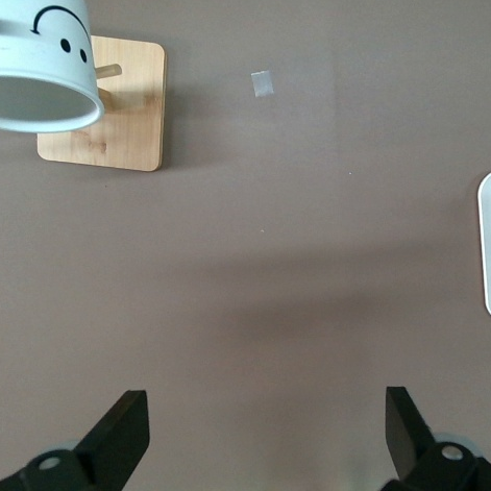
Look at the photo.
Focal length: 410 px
State whether the small pale scrap at x=263, y=83 appears left or right of the gripper. Reply in plain English.
=> Horizontally, the small pale scrap at x=263, y=83 is offset from the gripper to the left.
State whether the white cup at x=26, y=64 appears left or right of the gripper. Reply in plain English.
=> Horizontally, the white cup at x=26, y=64 is offset from the gripper to the left.
What forward advance puts the fingertips level with the small pale scrap at x=263, y=83 in m? Reply in plain English.
=> The approach-axis offset between the TCP and the small pale scrap at x=263, y=83 is 0.379 m.
Tell me the distance between the camera and the white cup at x=26, y=64. (Unit: m) Reply in plain English.
=> In this image, the depth of the white cup at x=26, y=64 is roughly 0.243 m.
